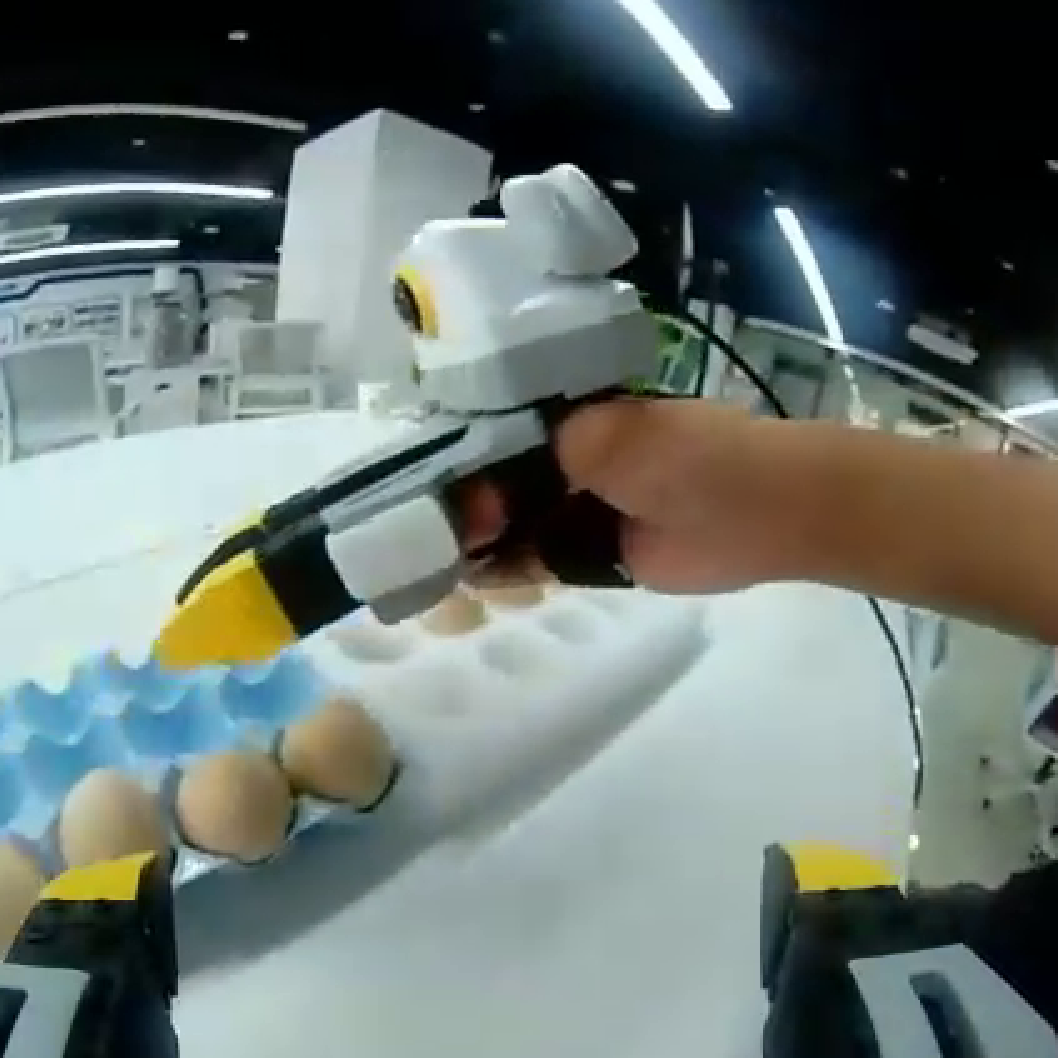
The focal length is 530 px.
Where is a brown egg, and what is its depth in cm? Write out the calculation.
Position in the image: (336, 756)
Opposite edges: (310, 716), (369, 806)
Size in the image = sqrt((369 - 310)^2 + (806 - 716)^2) = 108 px
Real size: about 3.9 cm
Distance from the camera = focal length * real size / size in the image = 530 * 3.9 / 108 = 19.1 cm
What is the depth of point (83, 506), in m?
0.50
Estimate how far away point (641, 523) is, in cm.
16.7
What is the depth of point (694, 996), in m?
0.14
